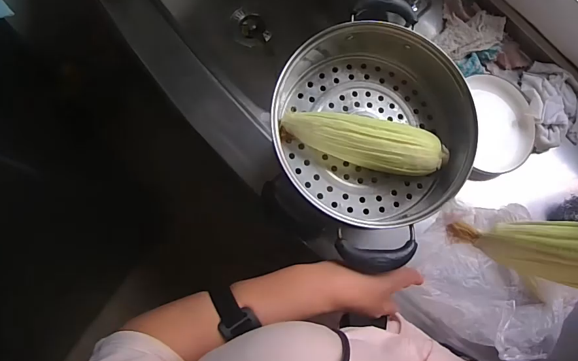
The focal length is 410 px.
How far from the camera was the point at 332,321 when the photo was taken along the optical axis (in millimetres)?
389

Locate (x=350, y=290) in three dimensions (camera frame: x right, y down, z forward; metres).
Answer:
(0.056, 0.111, 0.393)

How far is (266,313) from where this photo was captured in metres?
0.363

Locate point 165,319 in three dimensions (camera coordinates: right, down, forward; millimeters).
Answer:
(-124, 134, 359)

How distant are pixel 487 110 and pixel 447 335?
1.251 feet

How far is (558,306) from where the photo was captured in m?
0.471

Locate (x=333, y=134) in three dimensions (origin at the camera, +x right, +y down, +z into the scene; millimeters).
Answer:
(52, -54, 467)

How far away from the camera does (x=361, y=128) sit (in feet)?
1.499

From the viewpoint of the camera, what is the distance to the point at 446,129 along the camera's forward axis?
1.629ft

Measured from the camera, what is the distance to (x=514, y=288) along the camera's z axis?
53.2cm

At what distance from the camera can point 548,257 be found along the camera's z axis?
0.954ft

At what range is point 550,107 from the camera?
1.902 feet

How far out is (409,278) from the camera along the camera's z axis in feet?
1.482
